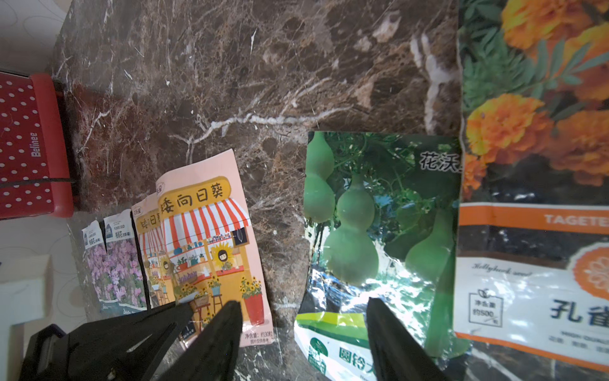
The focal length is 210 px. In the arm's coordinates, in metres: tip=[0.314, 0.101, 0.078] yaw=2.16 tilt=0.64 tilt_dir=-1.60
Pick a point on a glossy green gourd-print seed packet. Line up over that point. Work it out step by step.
Glossy green gourd-print seed packet: pixel (381, 183)
Spot straight below the gripper: (350, 260)
Gap right in the picture ≈ 0.017 m
Gap up in the picture ≈ 0.050 m
Picture right, in the arm's axes = (cos(yaw), sin(yaw)) = (cos(2.16), sin(2.16)) = (-0.556, 0.831)
Picture up, in the arm's axes = (-sin(yaw), cos(yaw)) = (-0.831, -0.556)
Move = gap right × picture right + gap up × picture up = 0.017 × (-0.556, 0.831) + 0.050 × (-0.831, -0.556) = (-0.051, -0.014) m
Goal = tip + move = (0.314, 0.101) + (-0.051, -0.014) = (0.263, 0.087) m
Length of the move = √((-0.051)² + (-0.014)²) = 0.053 m
Lined up before moving (within 0.02 m)? 0.053 ≥ 0.02, so no
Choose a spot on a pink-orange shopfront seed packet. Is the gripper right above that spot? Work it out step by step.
Pink-orange shopfront seed packet: pixel (214, 270)
Spot straight below the gripper: (350, 260)
Gap right in the picture ≈ -0.146 m
Gap up in the picture ≈ -0.043 m
Picture right, in the arm's axes = (cos(yaw), sin(yaw)) = (cos(2.16), sin(2.16)) = (-0.556, 0.831)
Picture up, in the arm's axes = (-sin(yaw), cos(yaw)) = (-0.831, -0.556)
Move = gap right × picture right + gap up × picture up = -0.146 × (-0.556, 0.831) + (-0.043) × (-0.831, -0.556) = (0.117, -0.097) m
Goal = tip + move = (0.314, 0.101) + (0.117, -0.097) = (0.431, 0.004) m
Length of the move = √(0.117² + (-0.097)²) = 0.152 m
Lined up (within 0.02 m)? 0.152 ≥ 0.02, so no
